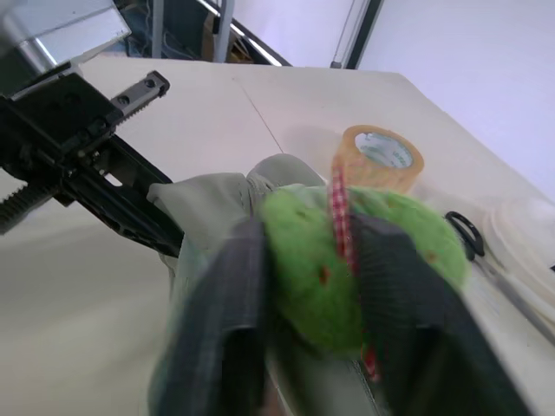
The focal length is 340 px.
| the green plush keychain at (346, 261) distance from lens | 3.3 in |
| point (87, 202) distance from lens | 5.8 in |
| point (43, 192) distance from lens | 5.6 in |
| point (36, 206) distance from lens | 5.6 in |
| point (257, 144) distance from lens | 17.2 in |
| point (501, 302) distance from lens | 13.0 in |
